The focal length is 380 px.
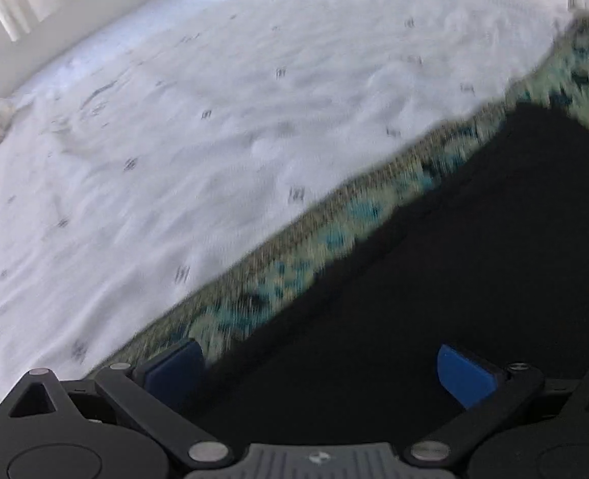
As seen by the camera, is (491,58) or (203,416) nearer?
(203,416)

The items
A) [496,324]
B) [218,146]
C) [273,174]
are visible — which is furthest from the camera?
[218,146]

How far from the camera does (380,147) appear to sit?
233 mm

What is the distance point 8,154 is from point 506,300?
26.41 inches

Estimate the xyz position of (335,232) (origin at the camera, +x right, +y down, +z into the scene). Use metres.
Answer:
(0.021, -0.004, 0.200)

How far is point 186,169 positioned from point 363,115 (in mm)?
136

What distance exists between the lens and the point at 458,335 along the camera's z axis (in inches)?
5.68

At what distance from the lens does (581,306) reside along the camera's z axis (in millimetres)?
132

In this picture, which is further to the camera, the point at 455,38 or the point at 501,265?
the point at 455,38

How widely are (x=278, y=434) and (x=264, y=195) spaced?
0.142 m

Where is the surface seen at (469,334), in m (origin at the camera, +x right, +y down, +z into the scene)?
(0.072, 0.039, 0.143)

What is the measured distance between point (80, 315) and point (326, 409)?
6.63 inches

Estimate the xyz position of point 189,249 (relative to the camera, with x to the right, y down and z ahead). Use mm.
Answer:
(-63, 6, 223)

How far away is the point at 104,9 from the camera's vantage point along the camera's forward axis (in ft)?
2.968

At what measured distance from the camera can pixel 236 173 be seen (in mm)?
255

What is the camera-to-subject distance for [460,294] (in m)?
0.155

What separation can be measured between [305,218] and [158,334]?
102mm

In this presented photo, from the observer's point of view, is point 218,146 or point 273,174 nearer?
point 273,174

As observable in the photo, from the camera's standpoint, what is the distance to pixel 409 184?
0.677 ft

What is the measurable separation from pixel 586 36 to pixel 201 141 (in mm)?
366

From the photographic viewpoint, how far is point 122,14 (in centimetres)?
94.3

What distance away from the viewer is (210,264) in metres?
0.211

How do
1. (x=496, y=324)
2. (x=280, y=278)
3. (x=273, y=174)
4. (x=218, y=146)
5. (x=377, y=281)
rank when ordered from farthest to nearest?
(x=218, y=146) → (x=273, y=174) → (x=280, y=278) → (x=377, y=281) → (x=496, y=324)
